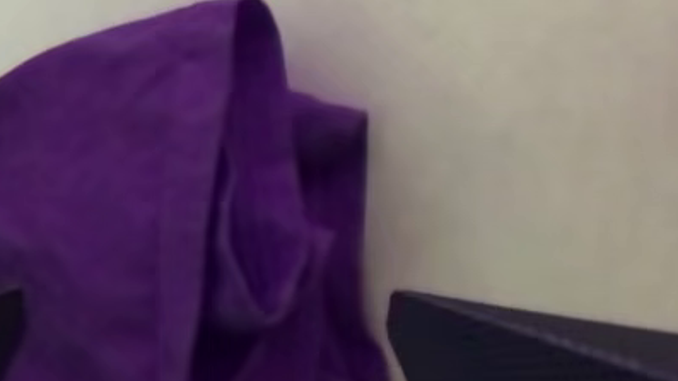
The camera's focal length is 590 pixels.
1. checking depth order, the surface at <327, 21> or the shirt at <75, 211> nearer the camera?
shirt at <75, 211>
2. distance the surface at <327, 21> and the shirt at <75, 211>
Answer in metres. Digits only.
0.119
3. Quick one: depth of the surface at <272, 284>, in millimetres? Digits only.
153
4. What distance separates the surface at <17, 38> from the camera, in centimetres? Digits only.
28.9
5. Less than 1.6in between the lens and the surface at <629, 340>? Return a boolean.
False
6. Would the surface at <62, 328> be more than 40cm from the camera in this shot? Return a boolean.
False
